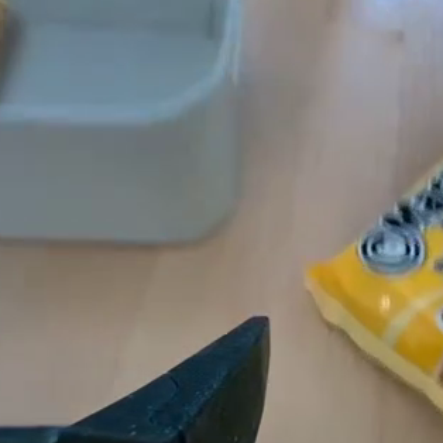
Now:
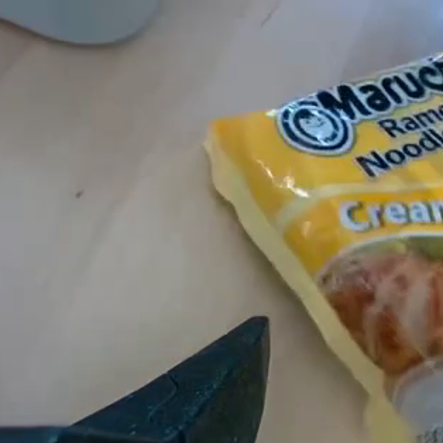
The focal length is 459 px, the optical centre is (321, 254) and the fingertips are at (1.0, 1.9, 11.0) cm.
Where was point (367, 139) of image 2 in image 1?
[436, 244]
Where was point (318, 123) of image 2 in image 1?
[392, 244]
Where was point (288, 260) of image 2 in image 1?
[404, 367]
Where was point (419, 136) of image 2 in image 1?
out of view
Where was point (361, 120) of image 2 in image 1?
[426, 227]
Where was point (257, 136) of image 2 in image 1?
[347, 274]
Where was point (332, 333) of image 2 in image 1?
out of view
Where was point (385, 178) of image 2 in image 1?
out of view
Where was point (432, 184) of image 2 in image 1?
out of view
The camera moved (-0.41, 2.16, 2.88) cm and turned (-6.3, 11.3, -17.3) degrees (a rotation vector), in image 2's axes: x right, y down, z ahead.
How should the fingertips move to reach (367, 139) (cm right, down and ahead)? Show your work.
Match in image 1: (436, 244)
Lens distortion: small
With the camera's turn undone = (436, 244) rotated by (6.3, -11.3, 17.3) degrees = (350, 215)
Parallax in y = 215 - 139 = 76 px
Pixels from centre = 215 - 254 = -39 px
Depth = (focal length * move down - pixels from centre * move ahead) / parallax = (459 * 2.16 - (-39) * 2.88) / 76 = (991.44 - (-112.32)) / 76 = 1103.76 / 76 = 14.5 cm
Right of the camera = (x - centre x) * depth / focal length = (367 - 321) * 14.5 / 459 = 1.5 cm
Down from the camera = (y - centre y) * depth / focal length = (139 - 254) * 14.5 / 459 = -3.6 cm
Offset = (right, down, depth) - fingertips = (1.5, -3.6, 14.5) - (1.0, 1.9, 11.0) = (0.5, -5.5, 3.5) cm
Between the fingers? no
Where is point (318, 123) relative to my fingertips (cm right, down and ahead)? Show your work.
Match in image 1: (392, 244)
Lens distortion: small
With the camera's turn undone = (392, 244) rotated by (6.3, -11.3, 17.3) degrees = (310, 202)
Parallax in y = 202 - 123 = 79 px
Pixels from centre = 202 - 254 = -52 px
Depth = (focal length * move down - pixels from centre * move ahead) / parallax = (459 * 2.16 - (-52) * 2.88) / 79 = (991.44 - (-149.76)) / 79 = 1141.2 / 79 = 14.4 cm
Right of the camera = (x - centre x) * depth / focal length = (318 - 321) * 14.4 / 459 = -0.1 cm
Down from the camera = (y - centre y) * depth / focal length = (123 - 254) * 14.4 / 459 = -4.1 cm
Offset = (right, down, depth) - fingertips = (-0.1, -4.1, 14.4) - (1.0, 1.9, 11.0) = (-1.1, -6.0, 3.4) cm
Between the fingers? no
